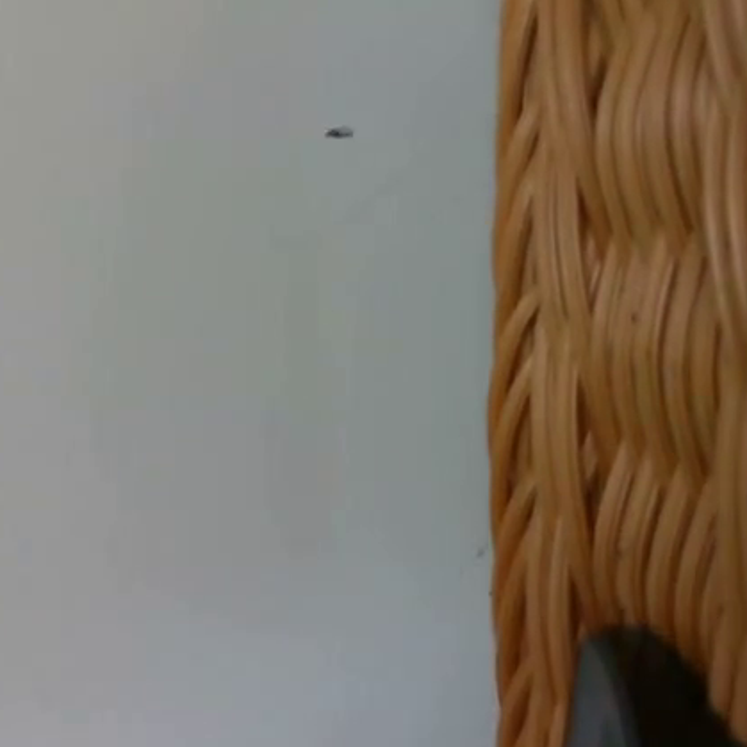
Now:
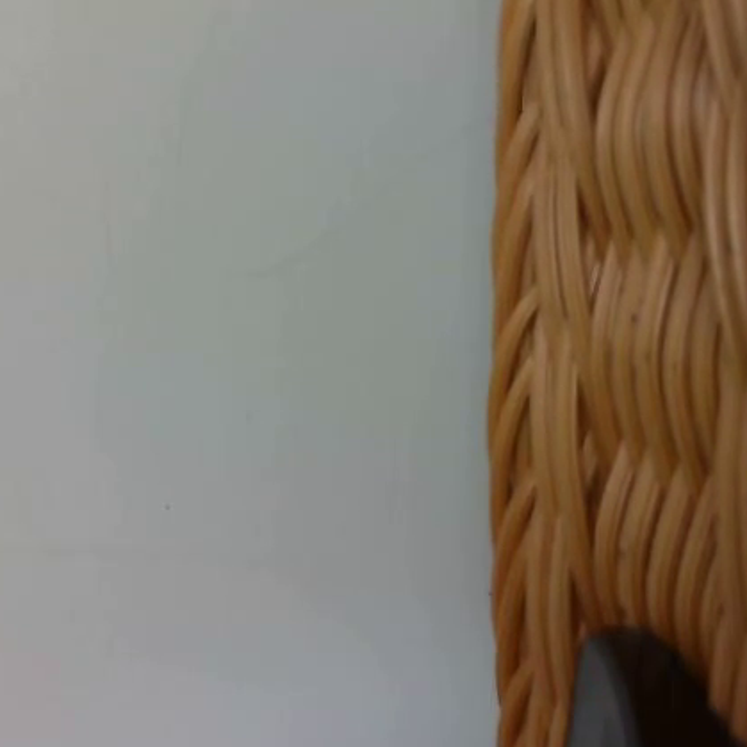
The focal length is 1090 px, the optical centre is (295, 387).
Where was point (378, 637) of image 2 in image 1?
out of view
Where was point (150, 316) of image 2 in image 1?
out of view
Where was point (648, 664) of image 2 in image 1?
on the gripper
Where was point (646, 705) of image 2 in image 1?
on the gripper
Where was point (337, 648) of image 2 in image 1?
out of view
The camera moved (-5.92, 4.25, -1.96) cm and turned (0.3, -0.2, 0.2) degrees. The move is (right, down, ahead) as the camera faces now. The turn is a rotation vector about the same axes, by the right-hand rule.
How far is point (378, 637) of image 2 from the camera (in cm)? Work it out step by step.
In image 1: out of view, so can't triangulate
Estimated depth ≈ 27.1 cm
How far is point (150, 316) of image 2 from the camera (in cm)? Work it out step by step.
In image 1: out of view, so can't triangulate
Estimated depth ≈ 24.1 cm
